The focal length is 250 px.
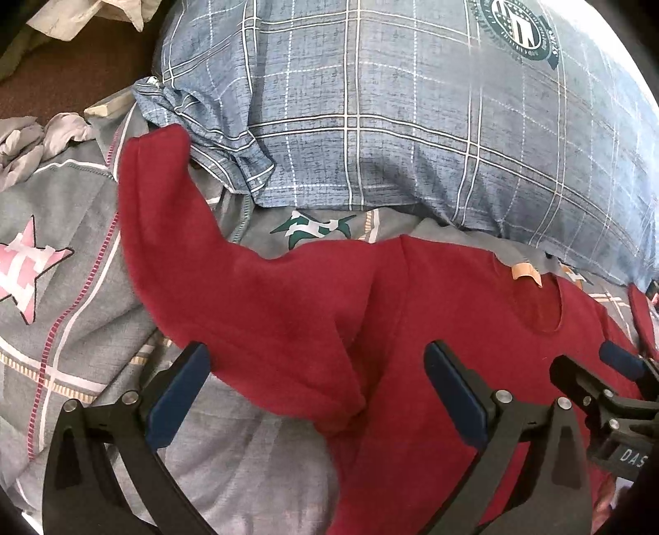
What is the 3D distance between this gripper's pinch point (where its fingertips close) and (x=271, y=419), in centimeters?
6.2

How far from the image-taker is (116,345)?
12.9 cm

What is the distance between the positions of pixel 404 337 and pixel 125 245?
21.8cm

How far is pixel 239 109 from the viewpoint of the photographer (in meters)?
0.23

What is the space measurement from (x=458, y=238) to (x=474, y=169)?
8.7 cm

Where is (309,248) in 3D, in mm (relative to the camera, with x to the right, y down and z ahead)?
(-7, -15, 181)

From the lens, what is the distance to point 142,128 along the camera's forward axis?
205 mm

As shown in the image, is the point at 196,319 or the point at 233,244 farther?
the point at 233,244

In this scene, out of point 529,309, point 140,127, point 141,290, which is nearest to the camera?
point 141,290

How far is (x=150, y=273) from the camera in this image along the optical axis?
0.510 feet

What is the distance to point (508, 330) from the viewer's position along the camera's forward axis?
16.6 cm

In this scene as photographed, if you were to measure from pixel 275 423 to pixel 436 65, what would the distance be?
1.218 feet

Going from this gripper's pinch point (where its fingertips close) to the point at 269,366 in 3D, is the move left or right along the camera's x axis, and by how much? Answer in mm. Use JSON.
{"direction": "left", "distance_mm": 23}

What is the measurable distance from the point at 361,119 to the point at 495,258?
21.3 centimetres

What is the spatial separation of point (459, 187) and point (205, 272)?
28.6 centimetres

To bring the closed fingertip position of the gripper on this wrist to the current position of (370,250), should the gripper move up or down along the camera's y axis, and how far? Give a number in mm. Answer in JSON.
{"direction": "up", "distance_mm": 49}

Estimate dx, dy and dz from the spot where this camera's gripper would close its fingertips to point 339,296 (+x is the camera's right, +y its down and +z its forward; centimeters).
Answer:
(1.2, -1.9, 1.7)

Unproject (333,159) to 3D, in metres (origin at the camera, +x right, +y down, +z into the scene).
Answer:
(0.017, -0.128, 0.275)

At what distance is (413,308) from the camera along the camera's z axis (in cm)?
17.1

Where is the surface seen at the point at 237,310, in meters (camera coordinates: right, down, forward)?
(-0.046, 0.023, 0.139)

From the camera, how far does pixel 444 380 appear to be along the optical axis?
0.08m

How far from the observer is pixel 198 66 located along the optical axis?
0.724 ft

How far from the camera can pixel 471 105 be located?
21.1 cm

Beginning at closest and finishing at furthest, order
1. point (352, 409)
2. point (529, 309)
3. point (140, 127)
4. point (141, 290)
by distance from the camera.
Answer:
point (352, 409), point (141, 290), point (529, 309), point (140, 127)

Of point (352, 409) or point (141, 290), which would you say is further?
point (141, 290)

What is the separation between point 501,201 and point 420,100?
161mm
